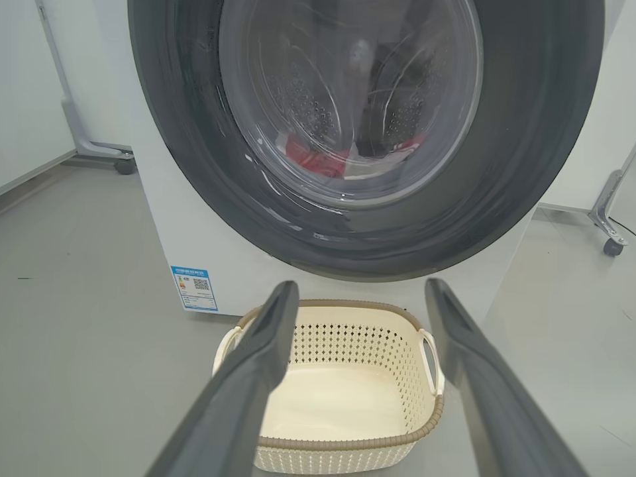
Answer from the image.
Q: Work out how far pixel (x=335, y=225) is from the clothes at (x=317, y=159). Use centimetres.
A: Approximately 10.4 centimetres.
Q: Give the depth of pixel (x=33, y=34) relative to the camera. Use centimetres.
A: Approximately 89.0 centimetres.
Q: How far is the clothes at (x=317, y=159) from me, looking through this camera (centimetres)?
A: Approximately 46.4 centimetres.
Q: In the actual world, pixel (x=425, y=246) is how far from pixel (x=324, y=59) (centimetres)?
A: Approximately 27.2 centimetres.
Q: How far back from the lens is pixel (x=287, y=18) (centimetres)?
A: Approximately 38.4 centimetres.
Q: Okay, pixel (x=335, y=225) versus pixel (x=487, y=76): which one's closer to the camera?
A: Pixel (x=487, y=76).
Q: Depth ordering question: pixel (x=425, y=246) in front of the drum at (x=305, y=100) relative to the camera? Write 1 for yes and 0 for no.
A: 1
Q: Camera-to-pixel (x=243, y=134) range (centimetres)?
A: Approximately 41.3 centimetres.
